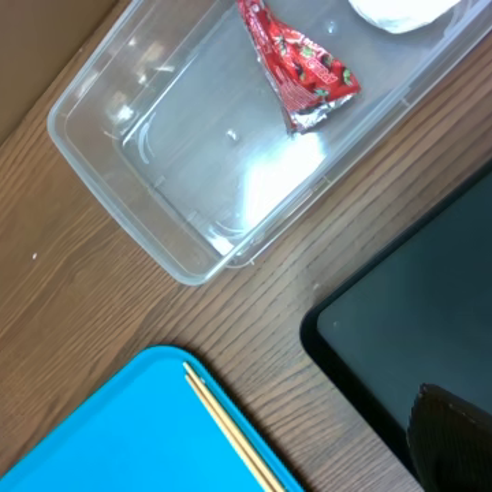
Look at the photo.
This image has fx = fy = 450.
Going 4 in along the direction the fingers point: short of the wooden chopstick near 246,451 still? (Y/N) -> Y
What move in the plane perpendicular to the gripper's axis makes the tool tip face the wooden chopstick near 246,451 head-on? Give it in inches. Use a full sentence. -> Aiming the tool tip at the wooden chopstick near 246,451 without moving forward requires 1.8 in right and 10.7 in down.
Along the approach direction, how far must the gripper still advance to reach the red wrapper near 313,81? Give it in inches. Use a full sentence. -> The gripper's remaining advance to be level with the red wrapper near 313,81 is 12.5 in.
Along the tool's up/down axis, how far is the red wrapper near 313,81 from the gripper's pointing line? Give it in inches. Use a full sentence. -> In the tool frame, the up-or-down offset from the tool line to the red wrapper near 313,81 is 1.7 in up.
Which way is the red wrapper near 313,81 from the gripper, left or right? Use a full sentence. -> Horizontally, the red wrapper near 313,81 is offset from the gripper to the right.
